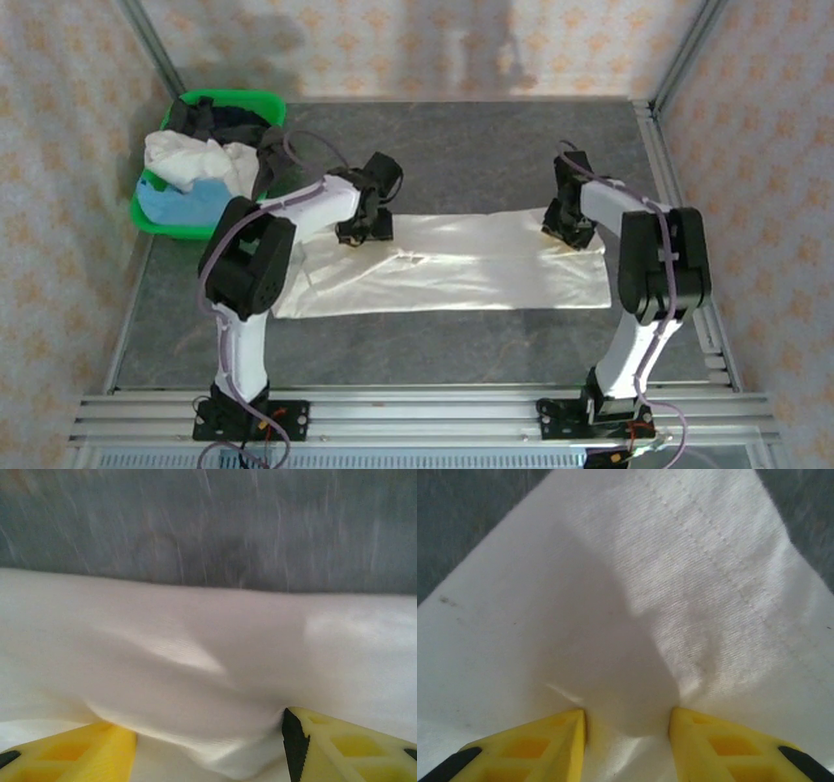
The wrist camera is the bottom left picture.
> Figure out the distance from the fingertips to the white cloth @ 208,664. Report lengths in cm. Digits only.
2.1
